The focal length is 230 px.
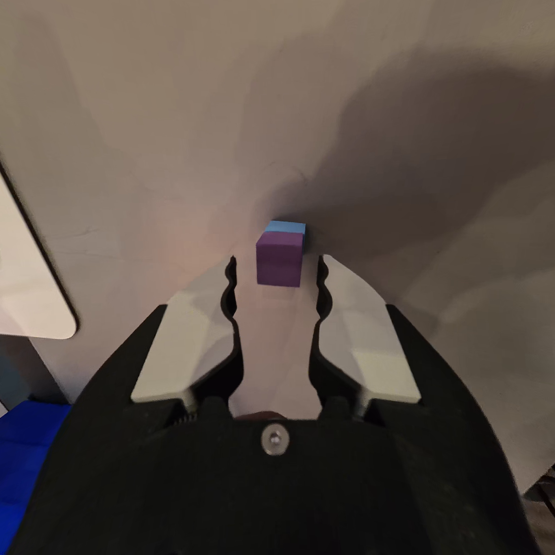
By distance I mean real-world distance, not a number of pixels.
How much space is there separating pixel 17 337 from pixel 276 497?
0.37 meters

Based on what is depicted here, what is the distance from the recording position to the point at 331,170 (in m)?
0.15

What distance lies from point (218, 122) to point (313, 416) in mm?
289

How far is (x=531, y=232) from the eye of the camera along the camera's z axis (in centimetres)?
14.9

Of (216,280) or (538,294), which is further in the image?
(538,294)

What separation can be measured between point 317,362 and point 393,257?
128 millimetres

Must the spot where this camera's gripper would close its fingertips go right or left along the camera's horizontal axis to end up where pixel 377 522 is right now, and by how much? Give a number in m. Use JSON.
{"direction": "right", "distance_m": 0.017}

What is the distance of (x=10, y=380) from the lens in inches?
12.11

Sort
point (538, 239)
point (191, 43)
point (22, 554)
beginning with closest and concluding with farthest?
point (22, 554), point (191, 43), point (538, 239)

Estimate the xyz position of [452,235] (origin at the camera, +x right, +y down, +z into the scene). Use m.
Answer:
(0.118, -0.028, 0.157)

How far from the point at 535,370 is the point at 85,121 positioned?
39.1 centimetres

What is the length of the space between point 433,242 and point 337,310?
0.385 feet

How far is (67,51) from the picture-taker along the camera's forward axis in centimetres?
13.7

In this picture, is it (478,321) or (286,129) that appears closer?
(286,129)

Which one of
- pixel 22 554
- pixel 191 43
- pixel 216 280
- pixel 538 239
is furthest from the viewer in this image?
pixel 538 239

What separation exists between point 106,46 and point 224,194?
10.1 cm

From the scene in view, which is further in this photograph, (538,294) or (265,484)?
(538,294)

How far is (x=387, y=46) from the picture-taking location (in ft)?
0.39

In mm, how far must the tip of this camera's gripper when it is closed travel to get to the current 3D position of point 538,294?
190

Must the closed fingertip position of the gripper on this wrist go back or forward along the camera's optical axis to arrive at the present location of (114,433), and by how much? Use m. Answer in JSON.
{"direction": "back", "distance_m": 0.089}

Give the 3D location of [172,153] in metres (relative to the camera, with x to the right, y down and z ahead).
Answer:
(-0.070, -0.083, 0.156)

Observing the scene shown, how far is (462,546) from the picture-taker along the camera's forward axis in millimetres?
37

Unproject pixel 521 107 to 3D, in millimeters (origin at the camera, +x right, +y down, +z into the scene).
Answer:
(129, -90, 123)

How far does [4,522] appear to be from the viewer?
20.1 cm

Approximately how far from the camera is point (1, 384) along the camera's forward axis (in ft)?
1.03

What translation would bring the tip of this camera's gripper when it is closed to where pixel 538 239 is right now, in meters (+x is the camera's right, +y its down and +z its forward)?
(0.169, -0.014, 0.008)

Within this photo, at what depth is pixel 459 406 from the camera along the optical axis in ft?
0.19
